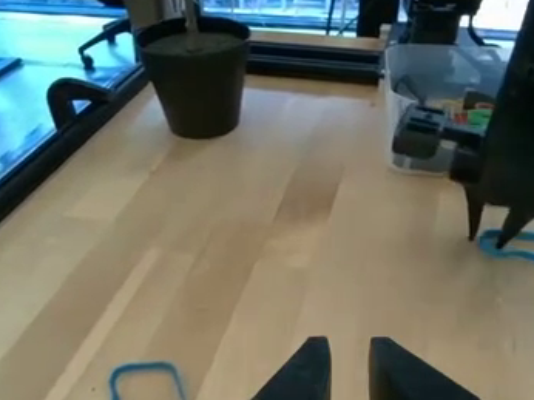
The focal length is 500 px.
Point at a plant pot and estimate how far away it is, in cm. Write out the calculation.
Pixel: (195, 67)
Edges: (192, 39), (192, 138)
Size in the image = 138 - 39 = 99 px
Real size: about 10.1 cm
Distance from the camera = focal length * real size / size in the image = 500 * 10.1 / 99 = 51.0 cm
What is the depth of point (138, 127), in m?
0.584
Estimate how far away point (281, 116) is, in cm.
59.8
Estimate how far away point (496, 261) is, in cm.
41.2
